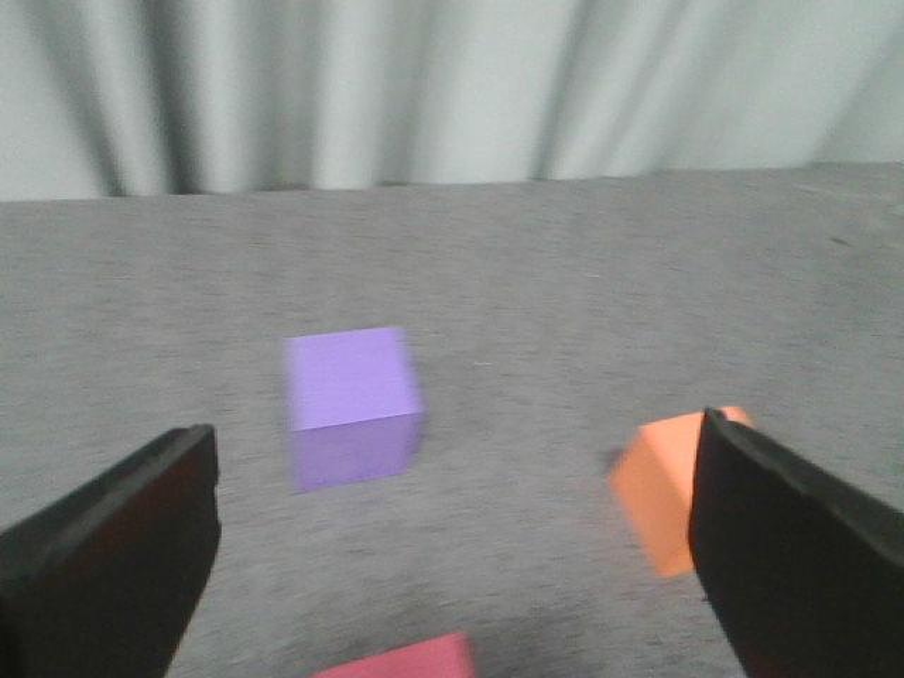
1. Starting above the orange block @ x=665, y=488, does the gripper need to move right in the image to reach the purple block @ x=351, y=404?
no
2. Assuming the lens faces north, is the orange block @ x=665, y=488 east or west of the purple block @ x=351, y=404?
east
